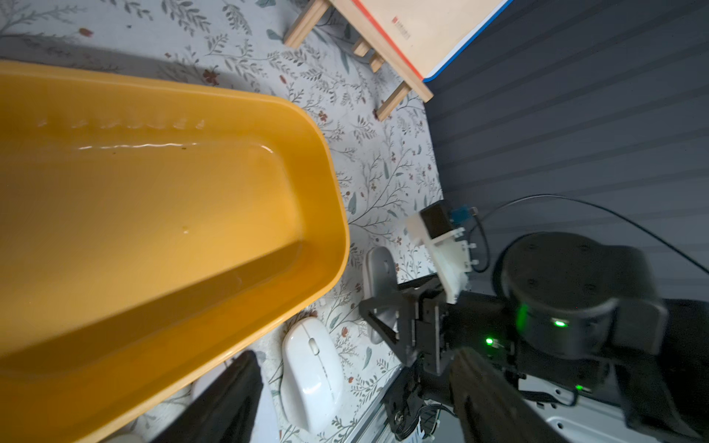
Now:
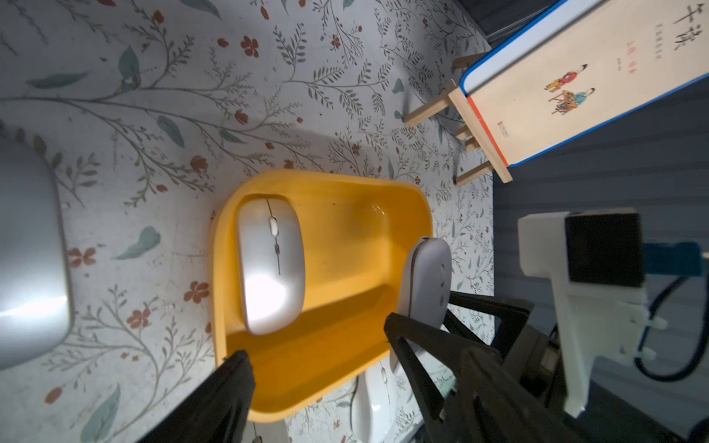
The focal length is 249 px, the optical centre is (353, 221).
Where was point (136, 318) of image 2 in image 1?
out of view
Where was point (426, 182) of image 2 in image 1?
[336, 117]
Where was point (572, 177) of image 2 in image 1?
[502, 88]
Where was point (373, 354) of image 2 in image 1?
[263, 323]
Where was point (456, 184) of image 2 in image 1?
[379, 118]
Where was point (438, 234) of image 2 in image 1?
[366, 176]
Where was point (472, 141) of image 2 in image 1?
[374, 55]
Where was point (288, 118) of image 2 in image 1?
[60, 28]
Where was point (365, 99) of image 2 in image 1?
[211, 11]
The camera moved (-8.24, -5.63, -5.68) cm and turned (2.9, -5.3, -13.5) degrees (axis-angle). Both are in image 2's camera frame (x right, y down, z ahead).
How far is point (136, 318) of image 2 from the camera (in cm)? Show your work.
Match in image 1: out of view, so can't triangulate
Depth ≈ 16.8 cm
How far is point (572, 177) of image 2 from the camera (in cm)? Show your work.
Match in image 1: (502, 88)
Lens distortion: small, but non-square pixels can throw off triangulation
Depth ≈ 55.0 cm
